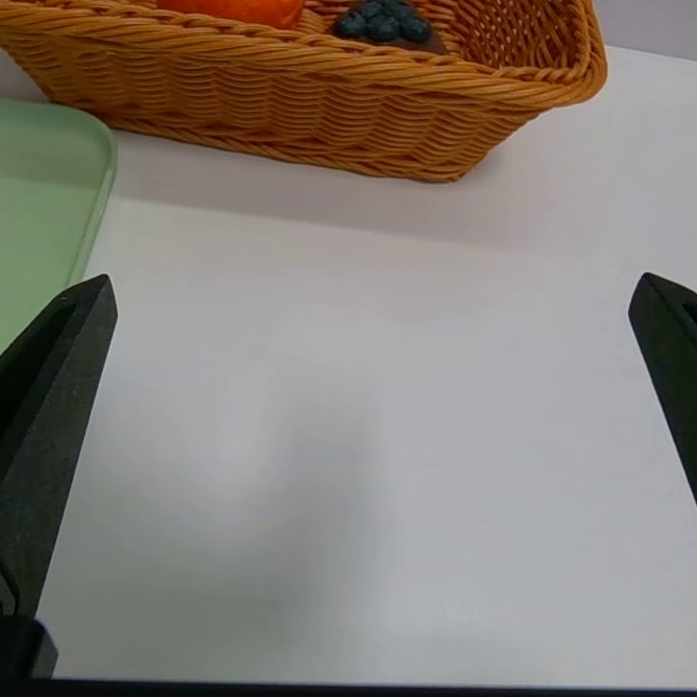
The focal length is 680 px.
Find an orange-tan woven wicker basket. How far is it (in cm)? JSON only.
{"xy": [299, 95], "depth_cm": 30.6}
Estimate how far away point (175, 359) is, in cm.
28.2
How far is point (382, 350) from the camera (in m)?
0.30
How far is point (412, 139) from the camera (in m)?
0.33
